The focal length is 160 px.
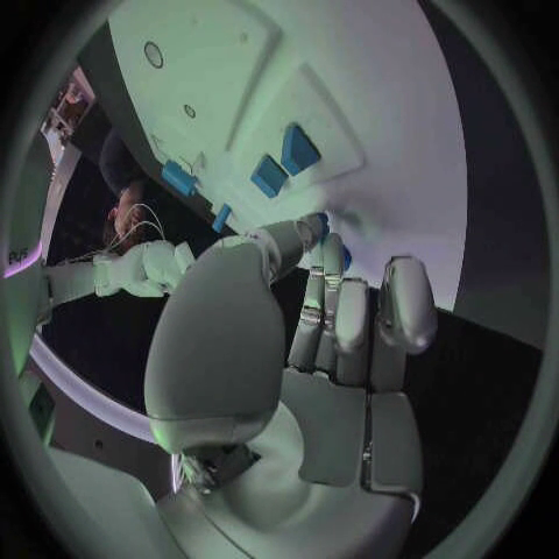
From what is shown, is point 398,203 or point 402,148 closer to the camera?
point 402,148

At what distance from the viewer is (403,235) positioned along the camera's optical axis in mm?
93

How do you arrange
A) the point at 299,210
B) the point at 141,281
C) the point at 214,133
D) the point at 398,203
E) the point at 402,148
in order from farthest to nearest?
the point at 141,281 → the point at 299,210 → the point at 214,133 → the point at 398,203 → the point at 402,148

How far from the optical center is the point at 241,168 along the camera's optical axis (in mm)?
133

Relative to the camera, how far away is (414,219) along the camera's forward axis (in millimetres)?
76

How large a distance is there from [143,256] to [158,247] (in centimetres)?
3.9

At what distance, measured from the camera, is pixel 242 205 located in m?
0.21

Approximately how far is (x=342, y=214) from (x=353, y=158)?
0.170 feet

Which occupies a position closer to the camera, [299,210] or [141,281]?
[299,210]

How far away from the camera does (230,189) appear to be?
19.0 cm

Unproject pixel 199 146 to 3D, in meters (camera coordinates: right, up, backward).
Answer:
(-0.086, 0.112, -0.132)

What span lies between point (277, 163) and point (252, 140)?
2.3cm

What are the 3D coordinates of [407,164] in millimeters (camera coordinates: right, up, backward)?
(62, 46, -56)

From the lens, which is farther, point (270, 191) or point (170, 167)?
point (170, 167)

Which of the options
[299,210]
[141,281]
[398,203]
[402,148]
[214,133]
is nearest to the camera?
[402,148]

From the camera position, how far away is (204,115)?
8.8cm

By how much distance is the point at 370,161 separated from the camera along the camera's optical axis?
68 millimetres

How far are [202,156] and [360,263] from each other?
203mm

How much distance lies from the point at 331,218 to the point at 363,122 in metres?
0.08

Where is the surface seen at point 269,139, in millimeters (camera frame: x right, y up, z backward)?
(-8, 71, -85)

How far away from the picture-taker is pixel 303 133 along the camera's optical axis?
0.07 m

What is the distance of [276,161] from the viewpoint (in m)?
0.10

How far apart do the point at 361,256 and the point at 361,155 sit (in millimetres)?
101
